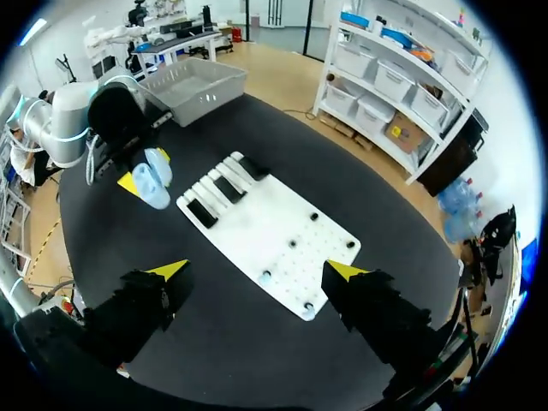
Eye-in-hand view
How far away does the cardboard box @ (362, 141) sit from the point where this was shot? 142.9 centimeters
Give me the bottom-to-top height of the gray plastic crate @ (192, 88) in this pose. 8.1 centimeters
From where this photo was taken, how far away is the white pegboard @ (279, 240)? 27.7 centimeters
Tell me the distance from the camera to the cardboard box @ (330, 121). 154.5 centimeters
